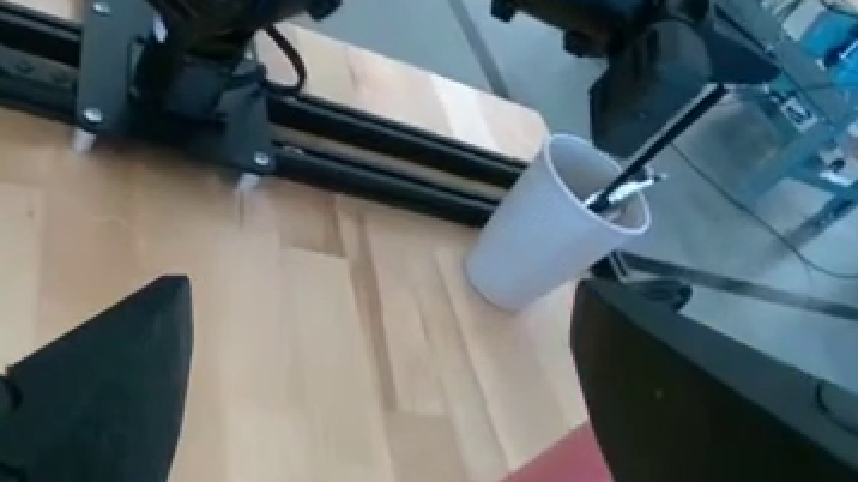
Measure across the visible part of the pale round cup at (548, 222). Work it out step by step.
Actual size ≈ 7.1 cm
Edges: (509, 194), (600, 260)
Size in the image = √((600 − 509)² + (260 − 194)²) = 112 px
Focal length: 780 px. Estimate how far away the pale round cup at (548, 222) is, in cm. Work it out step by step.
Depth = focal length × actual size / size in the image = 780 × 7.1 / 112 = 49.4 cm
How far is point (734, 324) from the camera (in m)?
2.428
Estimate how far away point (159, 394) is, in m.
0.090
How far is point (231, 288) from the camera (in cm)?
43.7
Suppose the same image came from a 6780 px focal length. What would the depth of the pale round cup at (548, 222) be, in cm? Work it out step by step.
Depth = focal length × actual size / size in the image = 6780 × 7.1 / 112 = 429.8 cm
